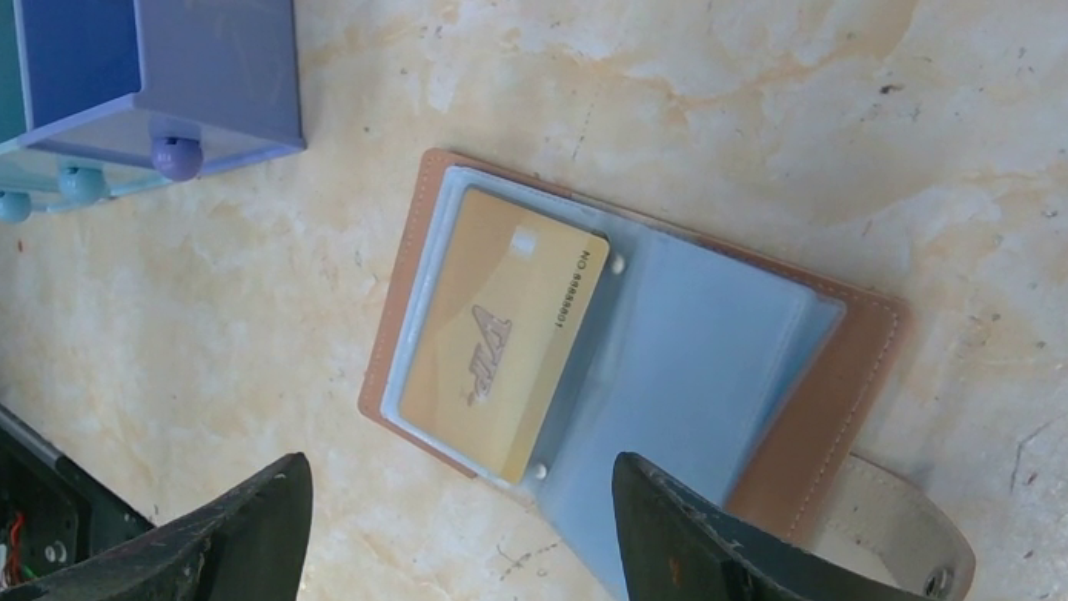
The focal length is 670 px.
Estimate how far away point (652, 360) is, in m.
0.183
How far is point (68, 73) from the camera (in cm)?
26.1
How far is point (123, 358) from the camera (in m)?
0.368
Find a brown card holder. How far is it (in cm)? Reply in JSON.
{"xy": [779, 495], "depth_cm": 18.8}
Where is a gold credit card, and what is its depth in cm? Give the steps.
Position in the image: (521, 260)
Edges: (451, 447), (539, 214)
Size in the image = √((539 - 451)² + (447 - 214)²) = 249 px
True size ≈ 8.5 cm
Distance = focal length · true size / size in the image = 670 · 8.5 / 249 = 22.9 cm
